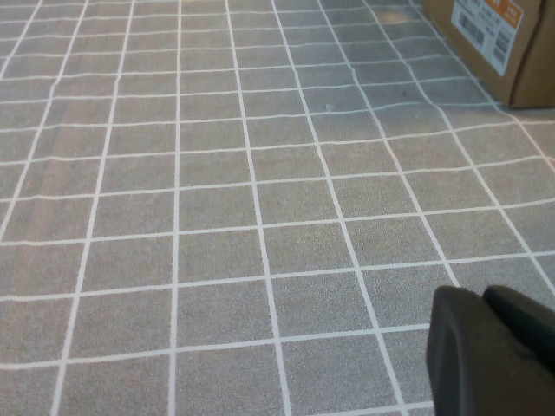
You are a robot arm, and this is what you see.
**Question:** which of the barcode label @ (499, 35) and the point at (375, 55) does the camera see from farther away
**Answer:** point at (375, 55)

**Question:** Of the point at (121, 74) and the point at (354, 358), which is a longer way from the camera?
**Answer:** point at (121, 74)

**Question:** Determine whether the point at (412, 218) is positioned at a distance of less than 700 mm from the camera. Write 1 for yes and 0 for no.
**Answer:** 1

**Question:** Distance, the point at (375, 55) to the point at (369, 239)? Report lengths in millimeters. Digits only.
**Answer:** 232

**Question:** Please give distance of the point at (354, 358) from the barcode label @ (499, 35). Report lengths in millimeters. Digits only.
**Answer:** 285

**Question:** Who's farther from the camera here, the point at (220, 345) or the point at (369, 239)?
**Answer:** point at (369, 239)

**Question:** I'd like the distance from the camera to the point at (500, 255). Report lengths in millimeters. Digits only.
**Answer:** 291

